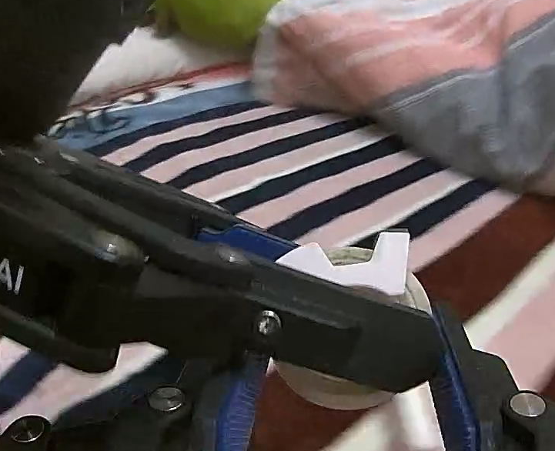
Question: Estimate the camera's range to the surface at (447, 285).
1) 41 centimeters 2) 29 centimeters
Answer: 1

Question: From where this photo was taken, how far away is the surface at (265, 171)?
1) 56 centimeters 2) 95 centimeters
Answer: 1

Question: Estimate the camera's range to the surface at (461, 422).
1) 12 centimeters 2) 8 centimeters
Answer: 2

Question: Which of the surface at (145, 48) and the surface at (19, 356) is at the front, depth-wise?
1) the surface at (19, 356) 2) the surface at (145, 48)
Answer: 1

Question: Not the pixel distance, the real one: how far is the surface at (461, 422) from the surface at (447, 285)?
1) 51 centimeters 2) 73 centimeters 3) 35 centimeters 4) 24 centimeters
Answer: 3

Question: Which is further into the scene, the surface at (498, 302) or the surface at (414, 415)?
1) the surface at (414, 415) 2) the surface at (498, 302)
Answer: 2

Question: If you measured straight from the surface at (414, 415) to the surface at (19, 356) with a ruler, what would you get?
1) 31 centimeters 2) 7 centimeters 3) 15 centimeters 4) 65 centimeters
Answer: 1

